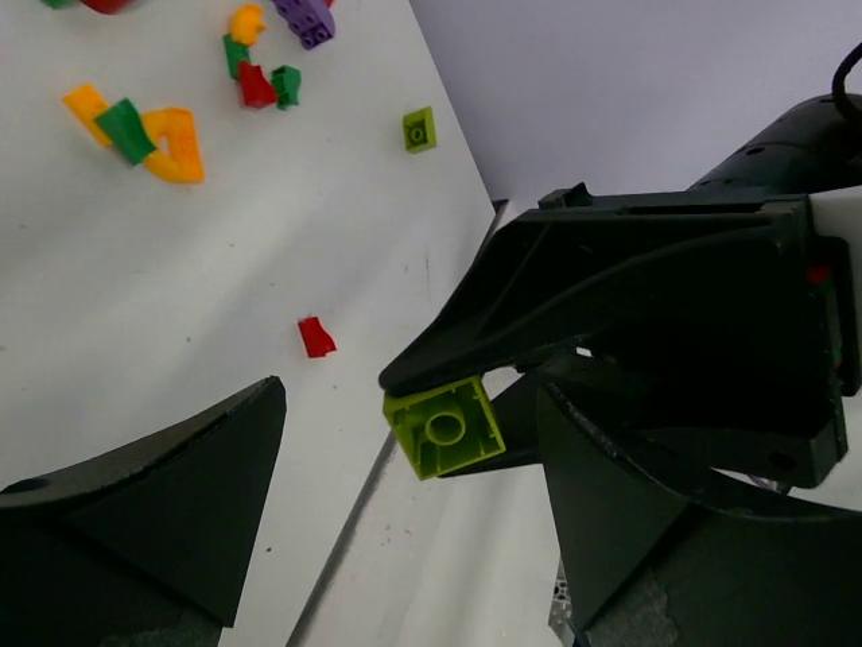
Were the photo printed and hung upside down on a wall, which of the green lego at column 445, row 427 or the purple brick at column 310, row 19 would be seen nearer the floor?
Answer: the purple brick
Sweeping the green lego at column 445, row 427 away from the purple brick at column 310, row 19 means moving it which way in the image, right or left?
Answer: right
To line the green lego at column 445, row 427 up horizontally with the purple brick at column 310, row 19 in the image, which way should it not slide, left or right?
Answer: right
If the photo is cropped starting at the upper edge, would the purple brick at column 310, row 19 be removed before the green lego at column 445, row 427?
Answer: yes
